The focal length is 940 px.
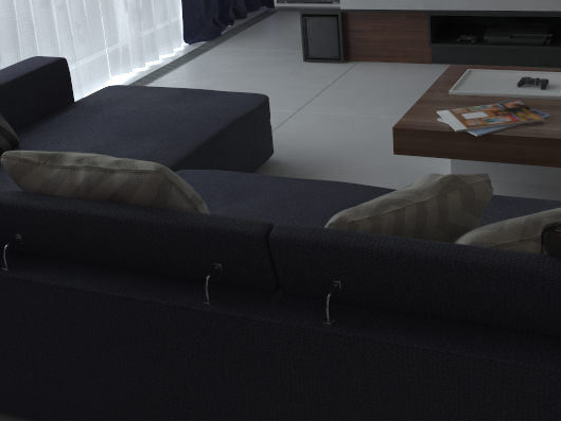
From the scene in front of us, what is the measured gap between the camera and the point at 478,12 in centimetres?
487

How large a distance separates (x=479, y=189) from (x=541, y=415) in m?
0.49

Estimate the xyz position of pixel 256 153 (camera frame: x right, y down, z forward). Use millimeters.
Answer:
(-99, -232, 3779)

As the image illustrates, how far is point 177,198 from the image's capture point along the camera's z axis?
2139mm

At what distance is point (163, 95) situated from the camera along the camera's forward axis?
154 inches

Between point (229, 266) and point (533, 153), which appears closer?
point (229, 266)

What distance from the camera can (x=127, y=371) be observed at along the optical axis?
7.12 ft

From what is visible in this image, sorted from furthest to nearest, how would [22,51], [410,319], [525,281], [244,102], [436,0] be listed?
[436,0] > [22,51] > [244,102] > [410,319] > [525,281]

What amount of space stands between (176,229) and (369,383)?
0.52 metres

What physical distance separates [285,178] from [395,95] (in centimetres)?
182

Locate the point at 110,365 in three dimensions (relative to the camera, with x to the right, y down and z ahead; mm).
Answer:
(-391, 354, 2183)

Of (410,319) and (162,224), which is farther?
(162,224)

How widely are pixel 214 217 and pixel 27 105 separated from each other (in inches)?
77.8

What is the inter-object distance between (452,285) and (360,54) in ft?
11.9

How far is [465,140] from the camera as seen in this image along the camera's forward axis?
3.15 m

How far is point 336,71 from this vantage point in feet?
16.9

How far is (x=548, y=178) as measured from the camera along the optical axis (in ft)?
11.5

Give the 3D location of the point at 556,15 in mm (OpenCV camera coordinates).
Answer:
(1391, -986, 4713)

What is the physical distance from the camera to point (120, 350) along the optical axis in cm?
215

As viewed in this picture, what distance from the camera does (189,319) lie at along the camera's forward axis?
79.8 inches

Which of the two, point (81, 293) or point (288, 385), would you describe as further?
point (81, 293)

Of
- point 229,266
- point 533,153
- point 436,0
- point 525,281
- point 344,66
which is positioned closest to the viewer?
point 525,281

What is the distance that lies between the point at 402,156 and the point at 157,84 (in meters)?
1.84
